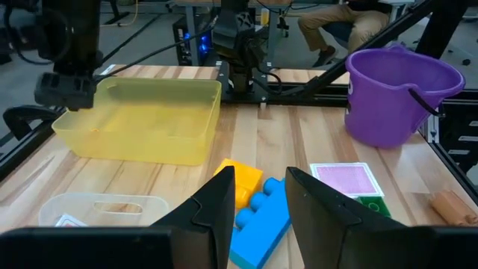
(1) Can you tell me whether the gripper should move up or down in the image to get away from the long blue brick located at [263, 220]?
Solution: Up.
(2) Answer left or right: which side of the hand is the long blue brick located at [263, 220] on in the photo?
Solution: Right.
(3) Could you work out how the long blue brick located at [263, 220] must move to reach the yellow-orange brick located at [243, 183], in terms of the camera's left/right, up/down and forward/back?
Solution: Left: 2.4 cm, up: 3.6 cm, forward: 4.8 cm.
